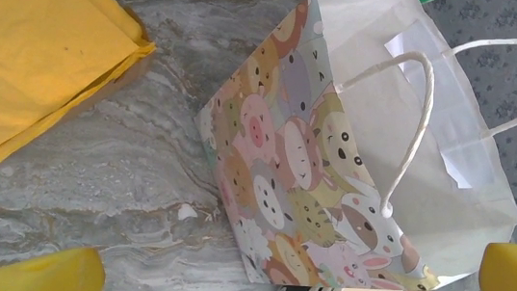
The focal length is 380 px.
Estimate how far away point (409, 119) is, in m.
0.352
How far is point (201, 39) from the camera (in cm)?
51.1
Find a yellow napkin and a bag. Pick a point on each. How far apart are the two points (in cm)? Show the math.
Yellow napkin: pixel (46, 47), depth ≈ 35.8 cm
Bag: pixel (310, 128), depth ≈ 25.8 cm
Difference across the image ≈ 25.7 cm
Depth difference = 35.8 − 25.8 = 10.0 cm
Straight-line distance = √(difference across the image² + depth difference²) = √(25.7² + 10.0²) = 27.6 cm
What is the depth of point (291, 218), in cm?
31.0
